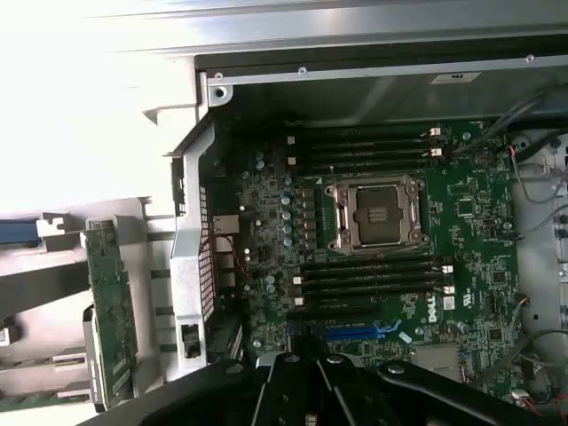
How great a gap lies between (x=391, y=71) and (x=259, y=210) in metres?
0.188

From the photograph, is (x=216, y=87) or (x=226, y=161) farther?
(x=226, y=161)

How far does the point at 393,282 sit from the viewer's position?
35.2 centimetres

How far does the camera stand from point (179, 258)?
0.666ft

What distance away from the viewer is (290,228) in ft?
1.140

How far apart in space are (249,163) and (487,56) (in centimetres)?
21.9

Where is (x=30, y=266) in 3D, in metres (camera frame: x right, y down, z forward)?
(-0.263, 0.051, 0.360)

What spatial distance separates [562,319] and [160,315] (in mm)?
425

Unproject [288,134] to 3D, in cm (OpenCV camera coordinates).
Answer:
(0.6, -8.3, 35.2)

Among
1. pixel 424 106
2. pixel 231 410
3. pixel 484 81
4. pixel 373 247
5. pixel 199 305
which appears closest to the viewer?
pixel 231 410

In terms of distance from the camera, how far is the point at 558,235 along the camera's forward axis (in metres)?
0.367

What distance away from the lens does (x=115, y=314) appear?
0.316m

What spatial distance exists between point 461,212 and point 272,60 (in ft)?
0.845

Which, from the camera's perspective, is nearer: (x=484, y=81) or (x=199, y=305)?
(x=199, y=305)

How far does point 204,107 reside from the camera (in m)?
0.207

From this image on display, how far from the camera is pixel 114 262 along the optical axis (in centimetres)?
32.5

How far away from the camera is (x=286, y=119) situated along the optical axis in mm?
329

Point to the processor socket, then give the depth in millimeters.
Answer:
[374,212], 352 millimeters
